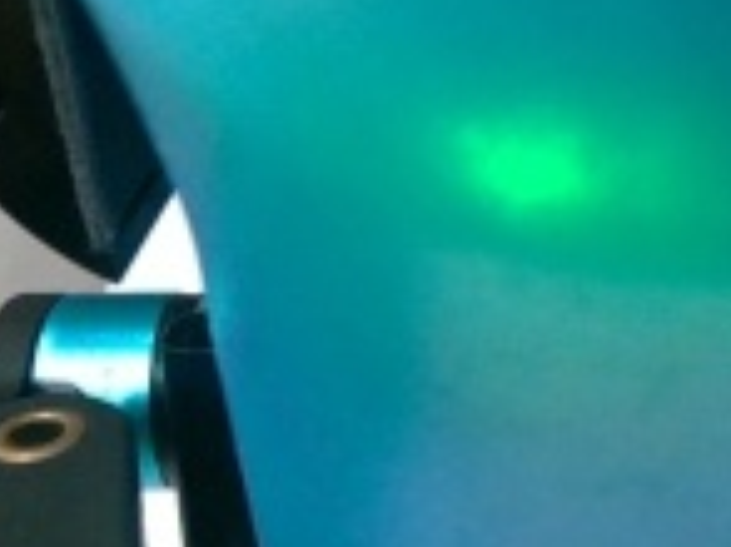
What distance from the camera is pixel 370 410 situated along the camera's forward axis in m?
0.059

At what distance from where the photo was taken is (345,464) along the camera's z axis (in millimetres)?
65

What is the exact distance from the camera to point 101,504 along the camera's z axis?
2.69 inches

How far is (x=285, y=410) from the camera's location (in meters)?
0.065

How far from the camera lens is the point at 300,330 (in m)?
0.058
